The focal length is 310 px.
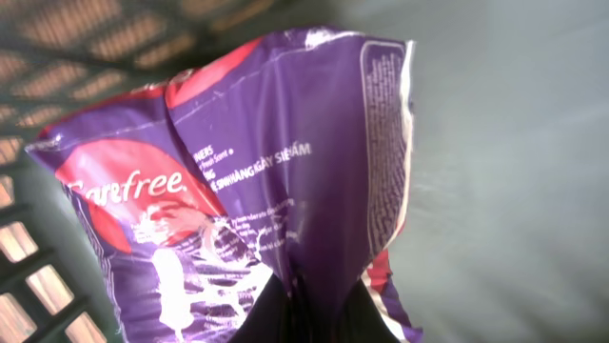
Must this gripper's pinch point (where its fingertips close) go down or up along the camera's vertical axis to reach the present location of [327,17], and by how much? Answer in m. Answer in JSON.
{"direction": "up", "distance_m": 0.109}

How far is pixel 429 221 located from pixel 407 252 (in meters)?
0.023

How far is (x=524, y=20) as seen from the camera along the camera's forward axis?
0.147m

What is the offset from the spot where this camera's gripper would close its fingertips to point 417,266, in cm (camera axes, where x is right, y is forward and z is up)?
(6.9, 9.2, -2.3)

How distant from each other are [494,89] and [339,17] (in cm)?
8.7

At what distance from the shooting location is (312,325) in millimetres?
64

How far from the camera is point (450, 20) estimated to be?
5.86 inches

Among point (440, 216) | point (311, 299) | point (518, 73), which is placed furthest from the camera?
point (440, 216)

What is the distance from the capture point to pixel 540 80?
0.505ft

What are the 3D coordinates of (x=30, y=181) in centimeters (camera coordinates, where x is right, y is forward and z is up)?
(-15.9, 17.6, -0.5)

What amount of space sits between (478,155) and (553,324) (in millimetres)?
119

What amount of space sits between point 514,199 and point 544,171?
0.070ft

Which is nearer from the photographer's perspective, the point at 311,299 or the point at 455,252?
the point at 311,299

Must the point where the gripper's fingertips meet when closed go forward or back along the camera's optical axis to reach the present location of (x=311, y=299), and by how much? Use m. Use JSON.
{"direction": "back", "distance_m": 0.025}

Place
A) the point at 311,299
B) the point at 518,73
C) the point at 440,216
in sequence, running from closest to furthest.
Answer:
the point at 311,299 < the point at 518,73 < the point at 440,216

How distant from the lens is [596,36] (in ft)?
0.480

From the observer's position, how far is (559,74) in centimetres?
15.2

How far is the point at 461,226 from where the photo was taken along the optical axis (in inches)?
7.03

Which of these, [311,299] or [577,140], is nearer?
[311,299]

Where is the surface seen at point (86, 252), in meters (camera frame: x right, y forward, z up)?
(-0.140, 0.194, -0.050)

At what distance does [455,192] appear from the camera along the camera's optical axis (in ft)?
0.569

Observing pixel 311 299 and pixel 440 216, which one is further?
pixel 440 216

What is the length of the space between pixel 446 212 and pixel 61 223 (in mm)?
231

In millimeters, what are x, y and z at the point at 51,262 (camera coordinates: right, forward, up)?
(-148, 178, -52)

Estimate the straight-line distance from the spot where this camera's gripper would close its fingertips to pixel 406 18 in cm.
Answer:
13.2

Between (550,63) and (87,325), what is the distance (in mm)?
294

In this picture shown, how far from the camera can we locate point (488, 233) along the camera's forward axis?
0.585ft
